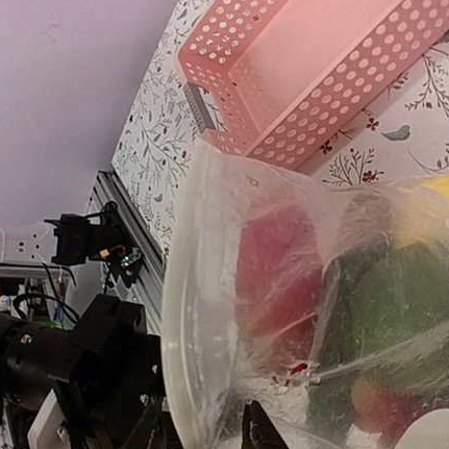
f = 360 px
(1) Work out whether, in its camera frame, the gripper shifts up or down to point straight at the pink basket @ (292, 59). Tell me briefly.
Solution: Up in the wrist-cam view.
(2) What side-to-side motion aligns the claw with the pink basket? (in millimetres) Roughly is fine. Answer in a sentence.
Solution: I'd say 109 millimetres to the right.
(3) gripper pushed 800 millimetres where it points... still short of the pink basket?
Solution: Nope
